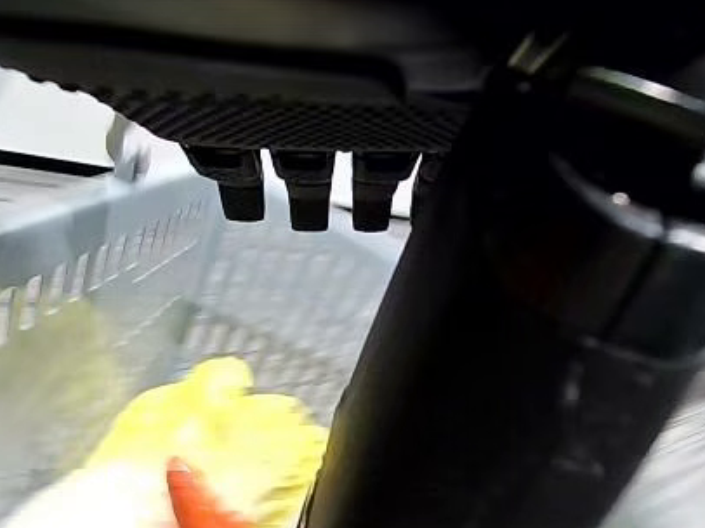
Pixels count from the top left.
Question: distance from camera to the point at (x=181, y=250) in cm? Round it. Tell me briefly.
Answer: The point at (x=181, y=250) appears at a camera distance of 34cm.

Question: Which object has the greater depth, the point at (x=205, y=308) or the point at (x=320, y=120)? Answer in a sentence.
Answer: Of the point at (x=205, y=308) and the point at (x=320, y=120), the more distant from the viewpoint is the point at (x=205, y=308).

Question: Need the farther of the point at (x=461, y=487) and the point at (x=299, y=327) from the camera. Answer in a sentence.
Answer: Comparing the point at (x=299, y=327) and the point at (x=461, y=487), the more distant object is the point at (x=299, y=327).

Question: Need depth of the point at (x=367, y=30) from the camera. (in cm) Round it. Tell me briefly.
Answer: The point at (x=367, y=30) is at a depth of 6cm.

Question: Estimate the camera's range to the point at (x=459, y=80). (in cm) Round it. Answer in a sentence.
Answer: The camera sees the point at (x=459, y=80) at a depth of 6cm.

Question: Estimate how far the point at (x=181, y=250) lies from the point at (x=205, y=308) in the physical scene. (in cm) Round it. Tell me briefly.
Answer: The point at (x=205, y=308) and the point at (x=181, y=250) are 6cm apart.

